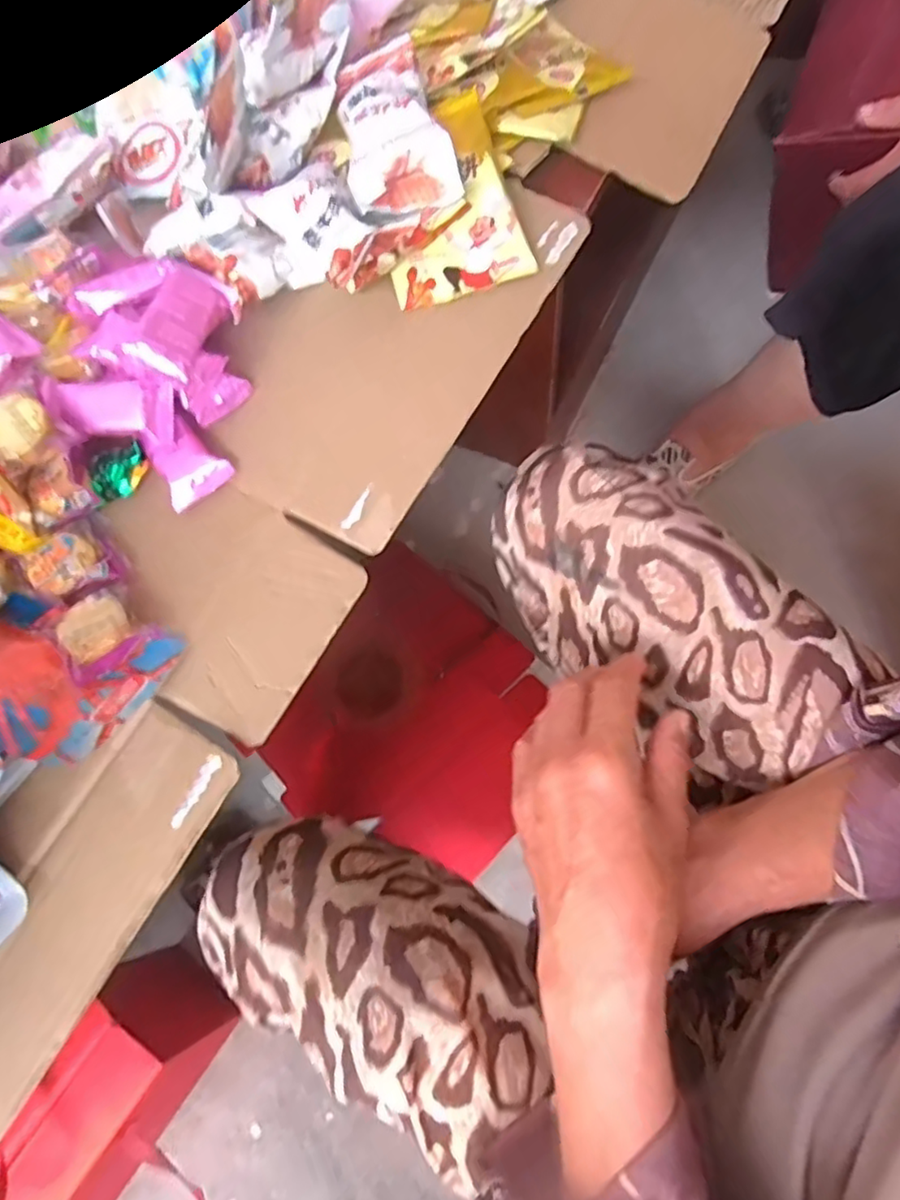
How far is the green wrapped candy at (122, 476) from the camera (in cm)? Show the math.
Edge pixels: (89, 483), (148, 462)
True span: about 4.2 cm
Span in the image = sqrt((148 - 89)^2 + (483 - 462)^2) = 63 px
Focal length: about 610 px
Distance from the camera = focal length * true span / span in the image = 610 * 4.2 / 63 = 40.7 cm
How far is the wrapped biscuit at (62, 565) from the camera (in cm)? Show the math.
Edge pixels: (26, 587), (111, 544)
True span: about 6.1 cm
Span in the image = sqrt((111 - 26)^2 + (587 - 544)^2) = 95 px
Distance from the camera = focal length * true span / span in the image = 610 * 6.1 / 95 = 39.2 cm
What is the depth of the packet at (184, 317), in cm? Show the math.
Edge pixels: (209, 276), (151, 369)
True span: about 7.3 cm
Span in the image = sqrt((209 - 151)^2 + (369 - 276)^2) = 110 px
Distance from the camera = focal length * true span / span in the image = 610 * 7.3 / 110 = 40.5 cm
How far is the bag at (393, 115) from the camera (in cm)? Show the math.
Edge pixels: (370, 53), (413, 214)
True span: about 12.3 cm
Span in the image = sqrt((413 - 370)^2 + (214 - 53)^2) = 167 px
Distance from the camera = focal length * true span / span in the image = 610 * 12.3 / 167 = 44.9 cm
